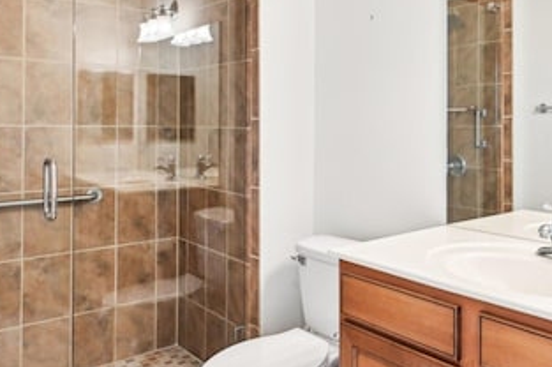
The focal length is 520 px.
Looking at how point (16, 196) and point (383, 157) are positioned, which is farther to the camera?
point (16, 196)

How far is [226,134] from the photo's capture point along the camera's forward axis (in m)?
2.33

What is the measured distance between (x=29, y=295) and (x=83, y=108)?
2.74ft

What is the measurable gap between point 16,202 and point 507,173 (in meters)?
1.97

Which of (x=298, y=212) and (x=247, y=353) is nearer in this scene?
(x=247, y=353)

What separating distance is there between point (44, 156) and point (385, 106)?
147 cm

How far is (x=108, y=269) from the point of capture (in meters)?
2.52

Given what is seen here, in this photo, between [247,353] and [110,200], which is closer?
[247,353]

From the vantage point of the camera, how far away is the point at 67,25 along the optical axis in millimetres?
2291

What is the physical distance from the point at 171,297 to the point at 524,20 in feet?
6.36

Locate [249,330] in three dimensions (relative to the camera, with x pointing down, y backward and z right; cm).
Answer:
(62, -230, -10)

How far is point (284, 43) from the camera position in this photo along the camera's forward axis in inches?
87.6

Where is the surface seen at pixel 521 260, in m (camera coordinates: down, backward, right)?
(0.20, -1.29, 0.64)

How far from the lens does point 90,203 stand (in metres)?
2.41

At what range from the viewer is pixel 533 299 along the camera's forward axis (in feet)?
3.17

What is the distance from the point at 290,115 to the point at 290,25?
1.31ft

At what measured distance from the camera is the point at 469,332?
1.07 meters

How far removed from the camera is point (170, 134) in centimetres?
238

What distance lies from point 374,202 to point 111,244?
1.23m

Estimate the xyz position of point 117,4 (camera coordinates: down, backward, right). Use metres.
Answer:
(-0.79, -2.29, -0.68)

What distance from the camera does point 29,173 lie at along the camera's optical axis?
235cm
